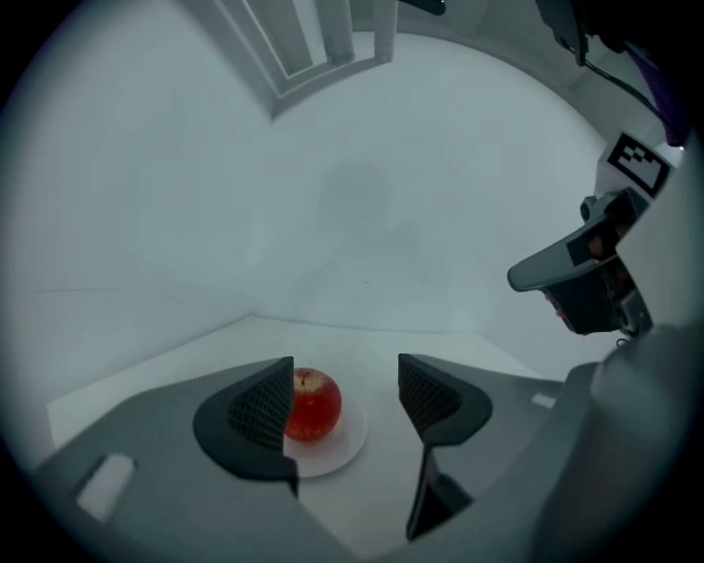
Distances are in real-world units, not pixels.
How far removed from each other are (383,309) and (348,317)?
11.7 cm

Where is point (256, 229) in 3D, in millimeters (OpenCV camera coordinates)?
(-334, -178, 527)

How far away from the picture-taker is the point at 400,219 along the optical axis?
0.499m

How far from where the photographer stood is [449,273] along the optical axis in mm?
501

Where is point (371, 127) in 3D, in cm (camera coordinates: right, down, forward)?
(7.1, -55.7, 47.6)

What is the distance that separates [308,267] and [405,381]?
487mm

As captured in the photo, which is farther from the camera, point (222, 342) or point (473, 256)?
point (473, 256)

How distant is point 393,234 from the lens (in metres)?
0.505

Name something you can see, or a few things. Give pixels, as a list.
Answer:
- white plate [343, 445]
- apple [314, 406]

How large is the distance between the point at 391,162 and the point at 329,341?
601 millimetres

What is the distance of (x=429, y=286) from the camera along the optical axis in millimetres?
509

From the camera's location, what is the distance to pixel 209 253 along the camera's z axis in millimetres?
352

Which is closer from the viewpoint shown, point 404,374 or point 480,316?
point 404,374

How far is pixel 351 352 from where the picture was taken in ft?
1.275

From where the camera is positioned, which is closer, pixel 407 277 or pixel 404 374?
pixel 404 374

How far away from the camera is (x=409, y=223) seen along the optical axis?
0.499 metres

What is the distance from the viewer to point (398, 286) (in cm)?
51.6

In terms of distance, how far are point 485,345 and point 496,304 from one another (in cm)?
18.3
